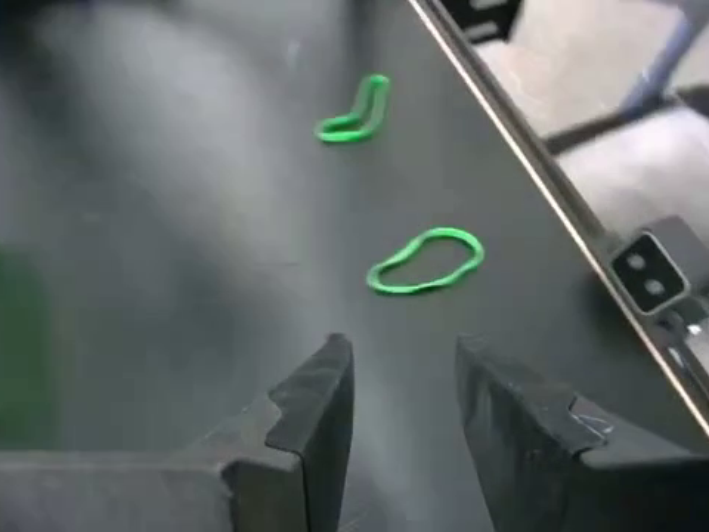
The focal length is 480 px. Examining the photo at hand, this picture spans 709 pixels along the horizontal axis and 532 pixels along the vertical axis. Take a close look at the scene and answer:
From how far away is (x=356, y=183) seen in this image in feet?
1.115

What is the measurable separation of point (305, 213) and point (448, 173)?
0.354 feet

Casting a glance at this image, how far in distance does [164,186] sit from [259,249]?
0.274 ft

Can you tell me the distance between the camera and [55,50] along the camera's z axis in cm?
38.6

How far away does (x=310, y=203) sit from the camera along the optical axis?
332mm

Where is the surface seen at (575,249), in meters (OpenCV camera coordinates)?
(0.151, -0.012, 0.323)

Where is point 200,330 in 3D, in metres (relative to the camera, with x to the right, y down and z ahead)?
(-0.093, 0.039, 0.290)

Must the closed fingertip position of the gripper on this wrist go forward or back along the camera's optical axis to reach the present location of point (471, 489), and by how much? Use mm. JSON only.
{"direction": "forward", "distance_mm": 146}

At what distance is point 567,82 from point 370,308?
1.476 metres

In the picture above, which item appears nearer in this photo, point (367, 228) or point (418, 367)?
point (418, 367)

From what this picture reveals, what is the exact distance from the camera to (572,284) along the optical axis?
1.020 ft

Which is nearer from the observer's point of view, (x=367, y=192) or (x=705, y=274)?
(x=705, y=274)

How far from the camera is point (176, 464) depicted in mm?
35

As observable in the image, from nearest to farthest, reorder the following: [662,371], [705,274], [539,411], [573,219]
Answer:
[539,411]
[705,274]
[662,371]
[573,219]

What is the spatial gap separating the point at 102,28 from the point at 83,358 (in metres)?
0.282

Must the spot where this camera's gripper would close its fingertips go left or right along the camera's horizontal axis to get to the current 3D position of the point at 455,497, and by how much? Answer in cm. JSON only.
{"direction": "right", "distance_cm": 4.2}

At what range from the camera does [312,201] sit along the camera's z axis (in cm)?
33.2

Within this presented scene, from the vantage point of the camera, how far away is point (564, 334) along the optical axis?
296mm

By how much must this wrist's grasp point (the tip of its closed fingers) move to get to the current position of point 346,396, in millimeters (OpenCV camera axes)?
(-14, 4, -22)

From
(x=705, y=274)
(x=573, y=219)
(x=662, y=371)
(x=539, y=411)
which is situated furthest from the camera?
(x=573, y=219)

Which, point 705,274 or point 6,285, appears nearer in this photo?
point 705,274

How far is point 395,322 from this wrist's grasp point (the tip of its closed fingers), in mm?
187

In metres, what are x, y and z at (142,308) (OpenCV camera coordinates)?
(-0.130, 0.026, 0.295)

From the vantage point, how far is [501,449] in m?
0.079

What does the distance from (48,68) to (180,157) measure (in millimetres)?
142

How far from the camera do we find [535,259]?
31.8 centimetres
